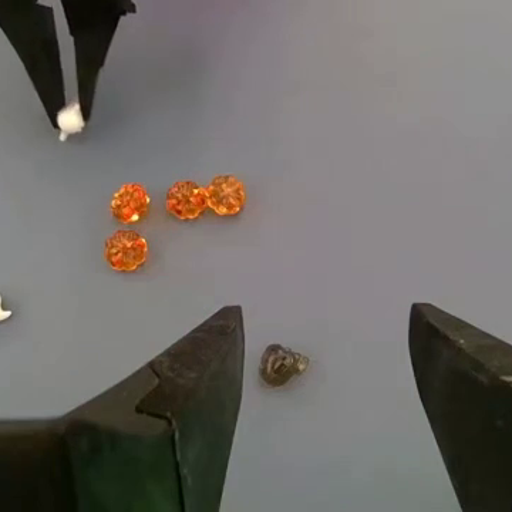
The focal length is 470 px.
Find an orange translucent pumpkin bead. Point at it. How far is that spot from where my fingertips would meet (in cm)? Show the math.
Where the fingertips would meet: at (325, 336), depth ≈ 10.9 cm
Orange translucent pumpkin bead: at (127, 243), depth ≈ 25.4 cm
Ahead = object depth - fingertip depth = 25.4 - 10.9 = 14.5 cm
Right of the fingertips ≈ -9.4 cm
Down from the fingertips ≈ -2.6 cm
Distance = √(ahead² + right² + down²) = √(14.5² + (-9.4)² + (-2.6)²) = 17.5 cm
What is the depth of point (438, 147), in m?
0.294
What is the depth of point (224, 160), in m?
0.287
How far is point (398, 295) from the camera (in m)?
0.255
